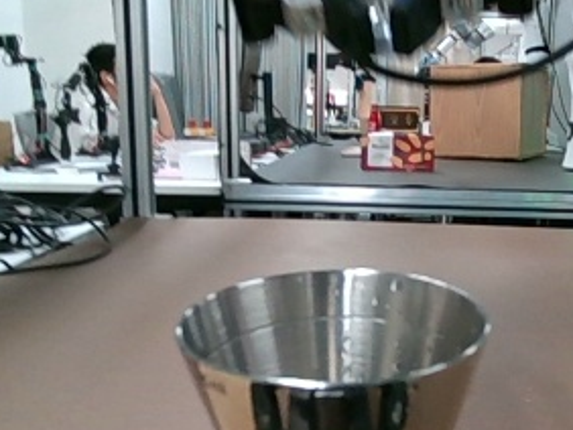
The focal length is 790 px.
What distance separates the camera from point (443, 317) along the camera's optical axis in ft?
0.41

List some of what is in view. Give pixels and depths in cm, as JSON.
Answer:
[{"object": "jigger", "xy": [332, 404], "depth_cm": 9.5}]

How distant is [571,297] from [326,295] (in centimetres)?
68.6

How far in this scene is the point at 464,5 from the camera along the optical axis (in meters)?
0.39

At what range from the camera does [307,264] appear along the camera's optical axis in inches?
36.79

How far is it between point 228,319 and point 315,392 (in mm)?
37

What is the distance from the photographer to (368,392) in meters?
0.10

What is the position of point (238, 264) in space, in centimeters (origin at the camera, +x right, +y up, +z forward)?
(-5.3, -6.0, 93.7)

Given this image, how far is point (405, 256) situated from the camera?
38.57 inches

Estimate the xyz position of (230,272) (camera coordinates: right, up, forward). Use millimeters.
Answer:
(-59, -65, 884)

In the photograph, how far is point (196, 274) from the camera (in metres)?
0.89

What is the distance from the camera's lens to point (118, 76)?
1.25 m

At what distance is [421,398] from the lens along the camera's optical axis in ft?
0.33
